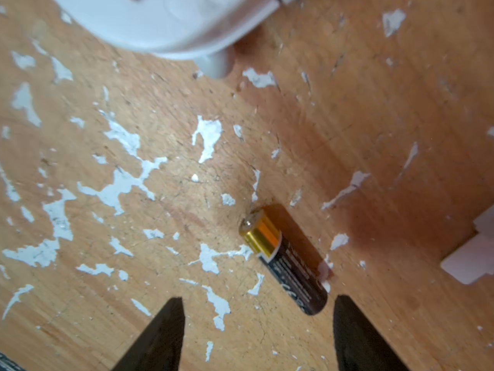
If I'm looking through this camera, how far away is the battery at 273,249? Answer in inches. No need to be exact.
Roughly 4 inches

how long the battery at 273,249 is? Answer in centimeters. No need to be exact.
Roughly 5 centimeters

